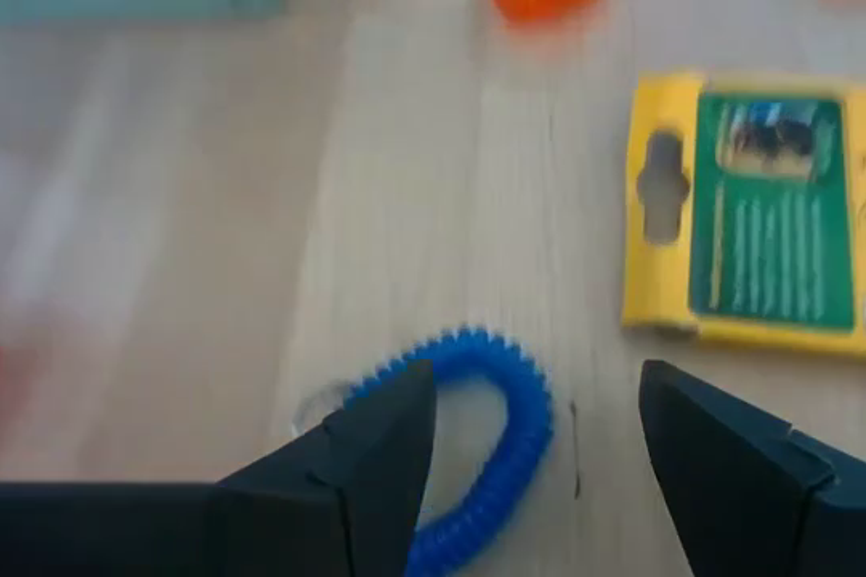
left or right from the fingertips to the crayon box seen at column 813, row 226: Right
fingers-to-crayon box seen at column 813, row 226 vertical offset, gripper frame: 3 centimetres up
the crayon box seen at column 813, row 226 z distance from camera: 11 centimetres
